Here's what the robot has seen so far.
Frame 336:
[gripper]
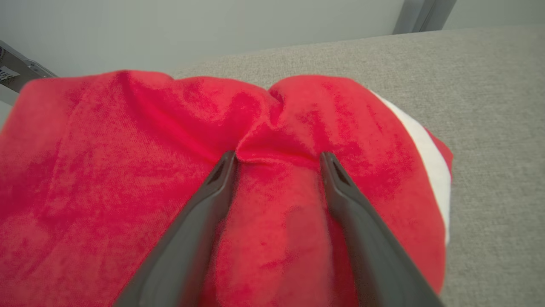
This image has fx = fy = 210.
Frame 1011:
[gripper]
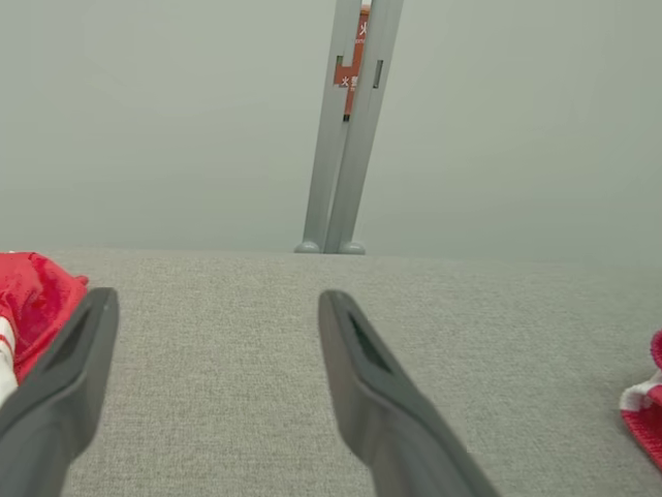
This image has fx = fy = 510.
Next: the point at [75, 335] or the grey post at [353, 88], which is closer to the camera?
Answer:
point at [75, 335]
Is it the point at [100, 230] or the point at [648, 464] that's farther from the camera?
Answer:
point at [100, 230]
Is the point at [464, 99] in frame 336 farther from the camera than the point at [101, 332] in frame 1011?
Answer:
Yes.
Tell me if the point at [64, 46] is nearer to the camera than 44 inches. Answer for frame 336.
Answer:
Yes.
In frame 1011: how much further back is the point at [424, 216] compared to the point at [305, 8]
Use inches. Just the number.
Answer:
6.6
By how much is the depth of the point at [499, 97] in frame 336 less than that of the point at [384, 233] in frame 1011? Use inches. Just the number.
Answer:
25.6
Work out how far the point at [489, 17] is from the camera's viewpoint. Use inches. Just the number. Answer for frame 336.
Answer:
16.7
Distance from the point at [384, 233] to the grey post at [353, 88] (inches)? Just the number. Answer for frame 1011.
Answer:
8.7
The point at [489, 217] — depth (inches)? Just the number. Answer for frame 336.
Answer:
4.7
